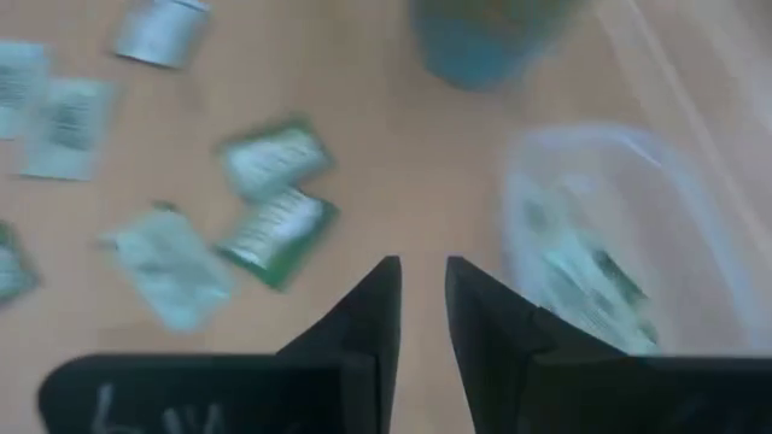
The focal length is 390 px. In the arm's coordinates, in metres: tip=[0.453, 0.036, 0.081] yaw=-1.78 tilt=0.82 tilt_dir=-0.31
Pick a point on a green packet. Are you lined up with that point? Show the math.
Green packet: pixel (274, 236)
Spot straight below the gripper: (388, 334)
Gap right in the picture ≈ -0.058 m
Gap up in the picture ≈ 0.045 m
Picture right, in the arm's axes = (cos(yaw), sin(yaw)) = (cos(-1.78), sin(-1.78)) = (-0.208, -0.978)
Picture up, in the arm's axes = (-sin(yaw), cos(yaw)) = (0.978, -0.208)
Move = gap right × picture right + gap up × picture up = -0.058 × (-0.208, -0.978) + 0.045 × (0.978, -0.208) = (0.056, 0.047) m
Goal = tip + move = (0.453, 0.036) + (0.056, 0.047) = (0.509, 0.083) m
Length of the move = √(0.056² + 0.047²) = 0.073 m
Lined up (within 0.02 m)? 0.073 ≥ 0.02, so no
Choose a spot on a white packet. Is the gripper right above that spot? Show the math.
White packet: pixel (22, 54)
Spot straight below the gripper: (388, 334)
Gap right in the picture ≈ -0.208 m
Gap up in the picture ≈ 0.144 m
Picture right, in the arm's axes = (cos(yaw), sin(yaw)) = (cos(-1.78), sin(-1.78)) = (-0.208, -0.978)
Picture up, in the arm's axes = (-sin(yaw), cos(yaw)) = (0.978, -0.208)
Move = gap right × picture right + gap up × picture up = -0.208 × (-0.208, -0.978) + 0.144 × (0.978, -0.208) = (0.184, 0.173) m
Goal = tip + move = (0.453, 0.036) + (0.184, 0.173) = (0.637, 0.209) m
Length of the move = √(0.184² + 0.173²) = 0.253 m
Lined up (within 0.02 m)? 0.253 ≥ 0.02, so no
